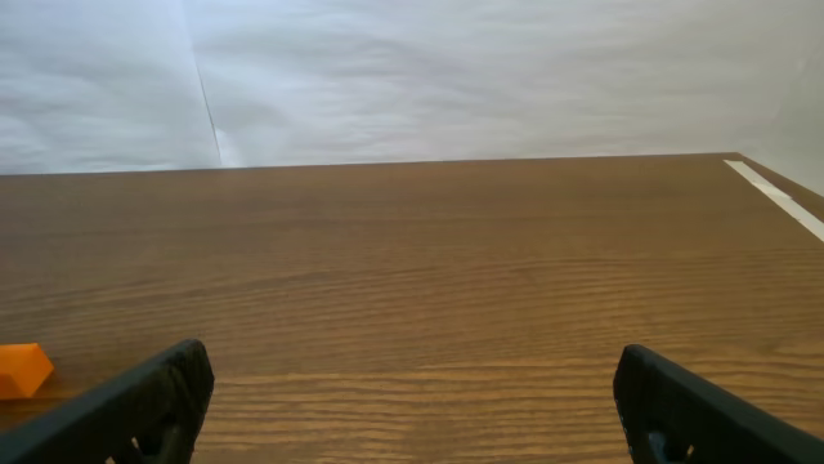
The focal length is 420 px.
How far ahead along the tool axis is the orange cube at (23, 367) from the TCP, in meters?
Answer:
Close to 0.103 m.
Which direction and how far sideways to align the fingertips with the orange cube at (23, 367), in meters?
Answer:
Maybe 0.273 m to the left.
